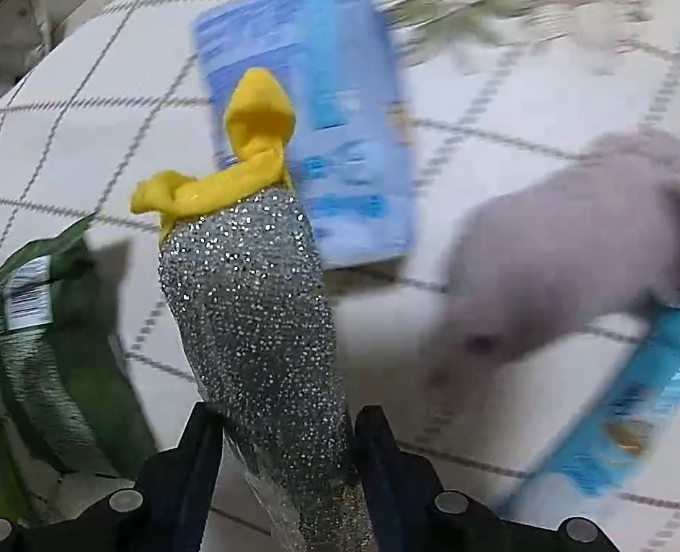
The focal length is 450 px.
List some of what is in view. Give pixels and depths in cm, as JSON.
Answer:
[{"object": "glitter pouch", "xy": [255, 333], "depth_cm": 8.7}, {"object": "green packet", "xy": [59, 347], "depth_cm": 13.3}]

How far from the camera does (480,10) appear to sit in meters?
0.138

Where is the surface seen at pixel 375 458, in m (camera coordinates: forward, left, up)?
(0.092, -0.009, -0.040)

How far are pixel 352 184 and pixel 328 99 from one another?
2.8 cm

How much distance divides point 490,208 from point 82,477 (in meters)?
0.213

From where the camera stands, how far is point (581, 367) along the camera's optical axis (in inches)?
5.11

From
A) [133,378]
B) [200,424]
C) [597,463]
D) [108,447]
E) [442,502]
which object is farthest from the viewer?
[133,378]

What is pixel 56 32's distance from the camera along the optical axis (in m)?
0.527

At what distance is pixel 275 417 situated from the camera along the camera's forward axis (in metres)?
0.096

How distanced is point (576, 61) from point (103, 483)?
26.6 cm

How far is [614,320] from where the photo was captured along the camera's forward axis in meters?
0.127

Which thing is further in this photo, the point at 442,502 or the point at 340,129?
the point at 340,129

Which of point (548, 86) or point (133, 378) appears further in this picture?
point (133, 378)

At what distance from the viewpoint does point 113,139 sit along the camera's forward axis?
6.76 inches

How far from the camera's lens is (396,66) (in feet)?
0.467

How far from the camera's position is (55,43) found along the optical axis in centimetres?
53.6

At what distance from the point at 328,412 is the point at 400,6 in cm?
14.3

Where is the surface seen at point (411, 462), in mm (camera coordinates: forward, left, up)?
(89, -16, -40)
